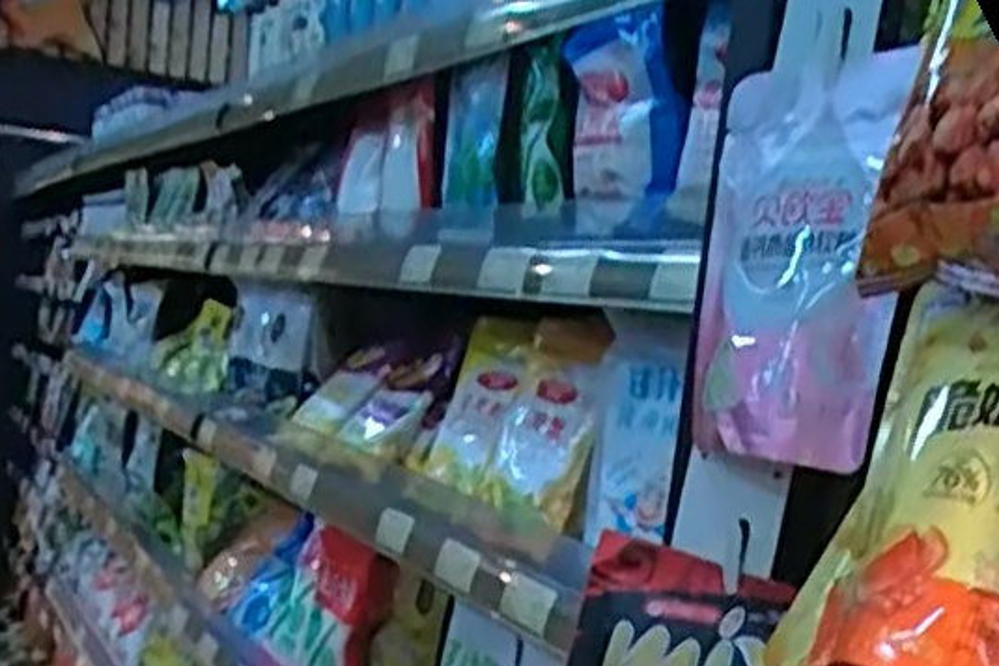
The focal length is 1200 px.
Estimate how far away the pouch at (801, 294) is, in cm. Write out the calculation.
Edges: (825, 67), (782, 463)
Real size ≈ 17.3 cm
Size in the image = √((825 − 782)² + (463 − 67)²) = 398 px
Distance from the camera = focal length × real size ÷ size in the image = 1200 × 17.3 ÷ 398 = 52.2 cm
